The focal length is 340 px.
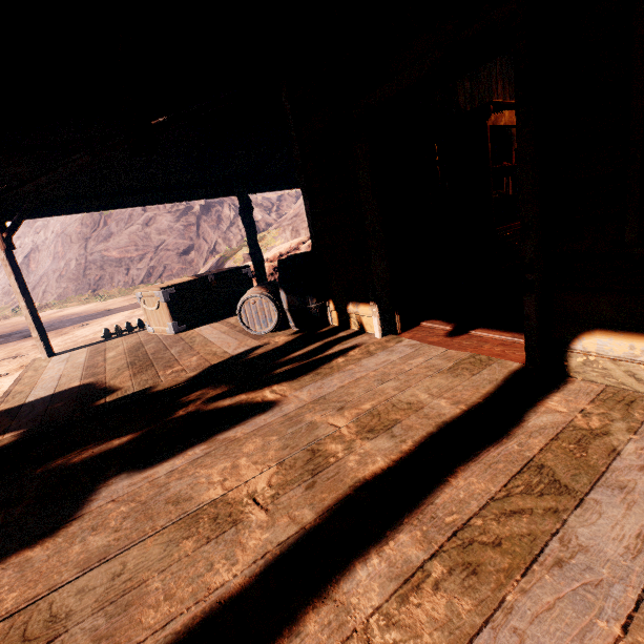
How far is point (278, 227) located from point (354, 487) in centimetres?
2383

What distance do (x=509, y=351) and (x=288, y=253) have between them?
407 inches

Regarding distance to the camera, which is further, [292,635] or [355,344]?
[355,344]

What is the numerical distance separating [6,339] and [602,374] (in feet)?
71.7

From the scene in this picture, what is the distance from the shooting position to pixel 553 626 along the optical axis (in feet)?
3.40

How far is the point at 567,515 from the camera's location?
1.36 meters

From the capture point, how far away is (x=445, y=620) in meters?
1.10

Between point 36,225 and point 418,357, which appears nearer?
point 418,357

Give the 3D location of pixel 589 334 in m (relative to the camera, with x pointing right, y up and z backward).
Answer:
(1.70, -0.08, -2.11)

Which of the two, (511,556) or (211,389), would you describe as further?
(211,389)

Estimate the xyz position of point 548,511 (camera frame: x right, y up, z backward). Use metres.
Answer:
(0.94, -0.78, -1.39)

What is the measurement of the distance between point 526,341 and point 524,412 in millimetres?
559

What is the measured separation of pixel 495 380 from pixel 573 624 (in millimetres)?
1560

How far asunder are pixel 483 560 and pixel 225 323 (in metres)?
5.50

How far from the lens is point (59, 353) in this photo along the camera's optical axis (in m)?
6.32

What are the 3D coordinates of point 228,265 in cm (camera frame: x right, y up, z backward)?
(-579, 353, -2092)

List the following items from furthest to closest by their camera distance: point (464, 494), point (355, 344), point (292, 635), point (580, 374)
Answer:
point (355, 344) → point (580, 374) → point (464, 494) → point (292, 635)

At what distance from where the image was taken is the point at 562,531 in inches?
51.3

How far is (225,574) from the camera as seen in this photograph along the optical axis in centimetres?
141

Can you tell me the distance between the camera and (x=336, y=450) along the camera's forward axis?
80.1 inches

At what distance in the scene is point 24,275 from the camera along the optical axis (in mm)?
40984

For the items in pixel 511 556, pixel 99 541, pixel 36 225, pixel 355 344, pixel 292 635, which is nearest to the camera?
pixel 292 635

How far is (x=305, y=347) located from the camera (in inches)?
157
